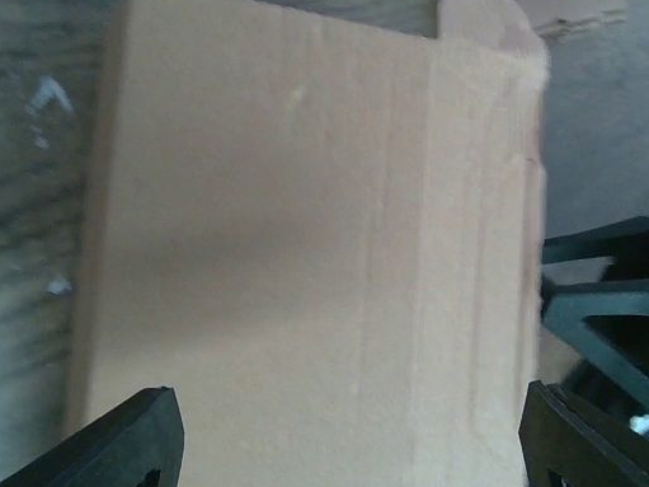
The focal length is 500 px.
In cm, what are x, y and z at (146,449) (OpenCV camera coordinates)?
(-2.9, 3.3, 8.2)

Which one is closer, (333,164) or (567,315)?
(333,164)

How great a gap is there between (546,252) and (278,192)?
146mm

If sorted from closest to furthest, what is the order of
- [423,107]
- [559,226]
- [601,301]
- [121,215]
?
[121,215] → [423,107] → [601,301] → [559,226]

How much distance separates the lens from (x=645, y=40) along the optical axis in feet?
1.52

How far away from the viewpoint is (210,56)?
0.14m

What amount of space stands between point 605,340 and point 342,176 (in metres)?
0.12

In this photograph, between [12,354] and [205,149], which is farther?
[12,354]

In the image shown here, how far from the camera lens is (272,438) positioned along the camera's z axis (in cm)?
13.9

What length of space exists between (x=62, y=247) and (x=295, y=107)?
0.09 meters

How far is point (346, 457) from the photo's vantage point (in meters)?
0.14

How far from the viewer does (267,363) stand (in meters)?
0.14

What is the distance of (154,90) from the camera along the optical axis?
0.437 ft

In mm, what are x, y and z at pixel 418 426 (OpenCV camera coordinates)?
(29, 56, 151)

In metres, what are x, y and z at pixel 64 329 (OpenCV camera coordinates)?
(-0.087, 0.029, 0.171)

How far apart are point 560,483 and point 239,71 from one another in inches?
4.83

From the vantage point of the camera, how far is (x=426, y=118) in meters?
0.15

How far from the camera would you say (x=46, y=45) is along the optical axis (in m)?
0.17

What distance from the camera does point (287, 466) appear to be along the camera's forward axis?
0.462 feet

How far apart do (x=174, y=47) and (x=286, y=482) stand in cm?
12.3

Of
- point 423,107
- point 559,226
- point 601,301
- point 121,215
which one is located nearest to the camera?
point 121,215

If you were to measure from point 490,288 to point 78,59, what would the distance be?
6.27 inches
